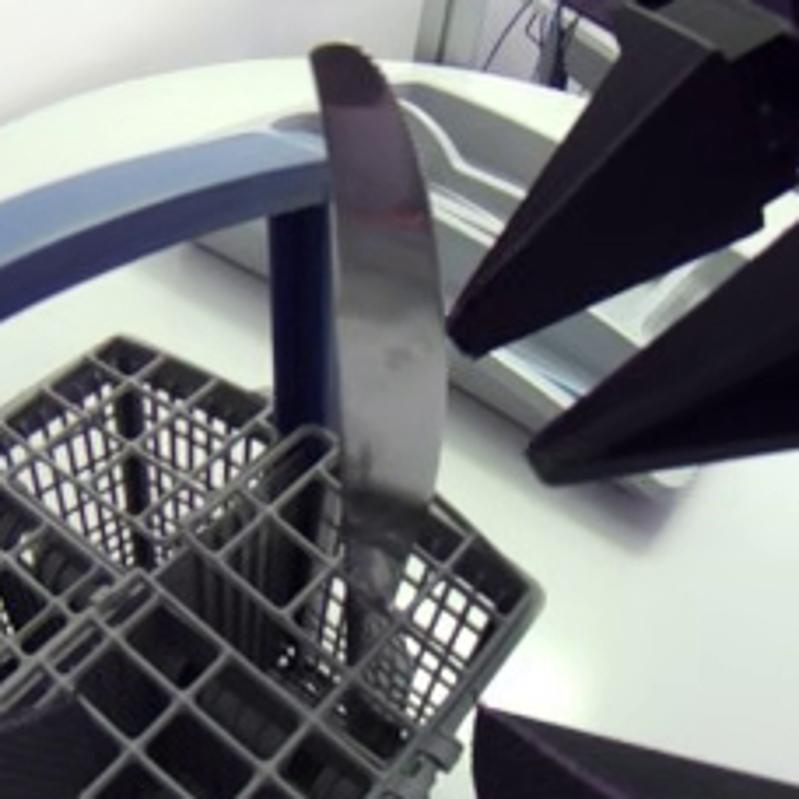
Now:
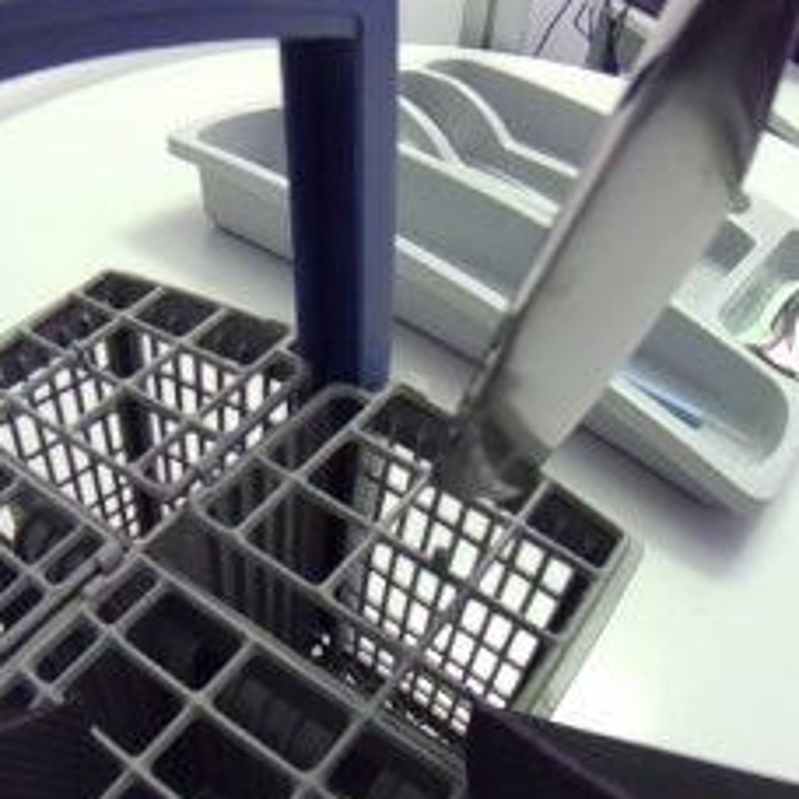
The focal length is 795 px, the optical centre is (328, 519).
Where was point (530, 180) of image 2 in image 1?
[477, 198]
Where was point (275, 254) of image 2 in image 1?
[253, 281]
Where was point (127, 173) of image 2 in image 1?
hidden
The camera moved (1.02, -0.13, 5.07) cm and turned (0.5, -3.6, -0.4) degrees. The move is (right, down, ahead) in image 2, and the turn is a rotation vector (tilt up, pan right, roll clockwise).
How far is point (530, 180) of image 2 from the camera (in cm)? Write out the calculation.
Same point in image 1: (477, 198)
Lens distortion: too large to triangulate
Depth ≈ 48.4 cm
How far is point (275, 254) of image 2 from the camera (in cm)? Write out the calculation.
Same point in image 1: (253, 281)
Lens distortion: too large to triangulate
Depth ≈ 42.2 cm
